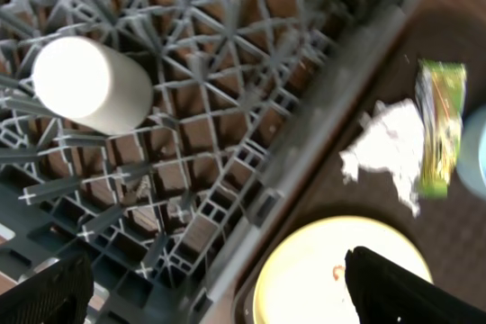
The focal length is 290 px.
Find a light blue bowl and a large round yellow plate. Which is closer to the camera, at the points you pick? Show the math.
Light blue bowl: at (479, 157), depth ≈ 27.4 cm
Large round yellow plate: at (301, 292), depth ≈ 31.3 cm
Depths: 27.4 < 31.3
Closer to the camera: light blue bowl
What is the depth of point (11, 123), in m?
0.293
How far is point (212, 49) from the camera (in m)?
0.294
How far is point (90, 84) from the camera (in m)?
0.201
